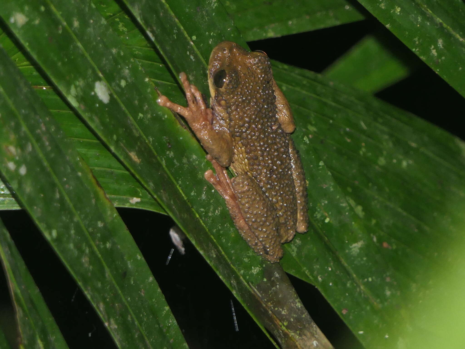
Is the frog seen at column 248, row 147 located more distant from the camera compared to point column 346, row 74? Answer yes or no.

No

camera to point column 258, row 155 distance pls

5.3 inches

I'd like the distance from the camera to point column 455, row 75.

4.6 inches

Along the viewing direction, how far away is point column 247, row 136?

5.4 inches

Straight-line distance, point column 247, row 136 to point column 455, row 75?

2.1 inches

Find the real distance, not the image one, between point column 258, row 155 and point column 346, row 74.

1.9 inches

